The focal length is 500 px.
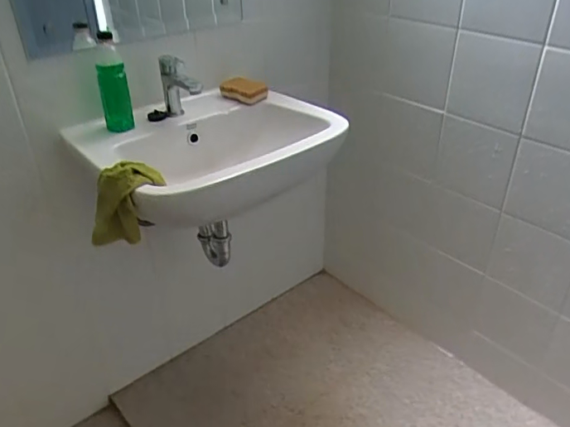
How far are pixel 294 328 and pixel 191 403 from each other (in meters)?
0.40

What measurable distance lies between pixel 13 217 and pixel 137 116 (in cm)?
35.5

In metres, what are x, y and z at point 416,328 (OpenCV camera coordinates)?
(0.411, 0.359, 1.559)

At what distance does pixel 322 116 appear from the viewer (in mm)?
1072

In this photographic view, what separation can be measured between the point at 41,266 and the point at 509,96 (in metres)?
1.20

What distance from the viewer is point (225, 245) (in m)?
1.18

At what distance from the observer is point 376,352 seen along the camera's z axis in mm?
1532

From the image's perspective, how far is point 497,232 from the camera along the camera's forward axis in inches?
49.35

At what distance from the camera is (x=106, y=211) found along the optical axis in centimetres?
80.7

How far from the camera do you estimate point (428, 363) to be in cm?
149.9

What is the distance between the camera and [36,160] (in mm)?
1020

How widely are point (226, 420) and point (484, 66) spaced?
1118 millimetres

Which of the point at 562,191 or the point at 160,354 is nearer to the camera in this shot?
the point at 562,191

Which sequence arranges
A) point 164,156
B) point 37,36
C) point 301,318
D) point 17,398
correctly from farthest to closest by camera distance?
point 301,318
point 17,398
point 164,156
point 37,36

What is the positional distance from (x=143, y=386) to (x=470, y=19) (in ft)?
4.24

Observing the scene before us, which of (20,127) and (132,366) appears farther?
(132,366)

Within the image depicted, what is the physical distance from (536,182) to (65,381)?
130.0cm

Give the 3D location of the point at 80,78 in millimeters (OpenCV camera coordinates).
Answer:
(-382, -254, 947)

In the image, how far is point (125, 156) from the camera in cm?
98.5

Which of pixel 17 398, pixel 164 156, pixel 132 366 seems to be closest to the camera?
pixel 164 156

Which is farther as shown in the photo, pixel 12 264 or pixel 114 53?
pixel 12 264

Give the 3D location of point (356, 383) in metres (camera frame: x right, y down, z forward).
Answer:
(0.208, 0.492, 1.445)

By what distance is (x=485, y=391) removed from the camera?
1.40 meters
